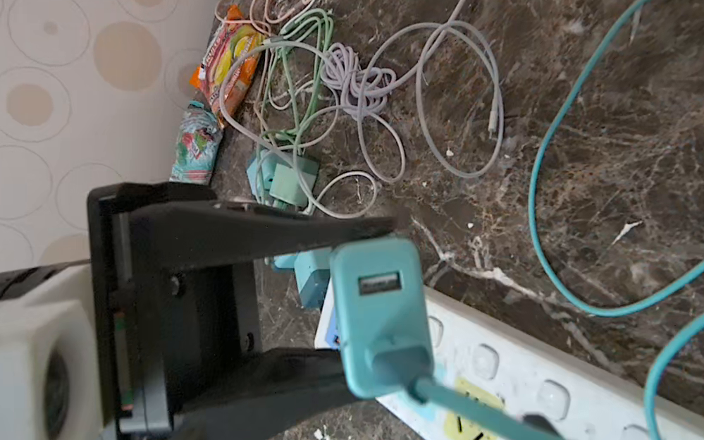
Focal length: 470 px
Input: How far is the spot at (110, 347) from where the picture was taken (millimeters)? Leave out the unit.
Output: 164
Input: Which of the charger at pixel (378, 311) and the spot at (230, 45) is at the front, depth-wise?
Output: charger at pixel (378, 311)
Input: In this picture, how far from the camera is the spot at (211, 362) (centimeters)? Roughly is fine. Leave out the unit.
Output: 19
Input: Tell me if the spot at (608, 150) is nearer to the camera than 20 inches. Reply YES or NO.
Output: YES.
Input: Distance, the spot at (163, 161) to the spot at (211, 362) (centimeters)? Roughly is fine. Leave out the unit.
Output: 73
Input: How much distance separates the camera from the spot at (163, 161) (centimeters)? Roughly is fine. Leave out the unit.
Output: 84
